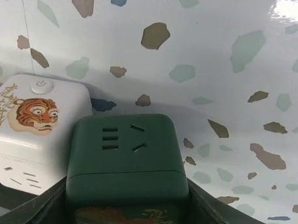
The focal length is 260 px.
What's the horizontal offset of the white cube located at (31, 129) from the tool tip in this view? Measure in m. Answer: 0.05 left
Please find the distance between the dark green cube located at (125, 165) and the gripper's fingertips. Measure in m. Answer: 0.03
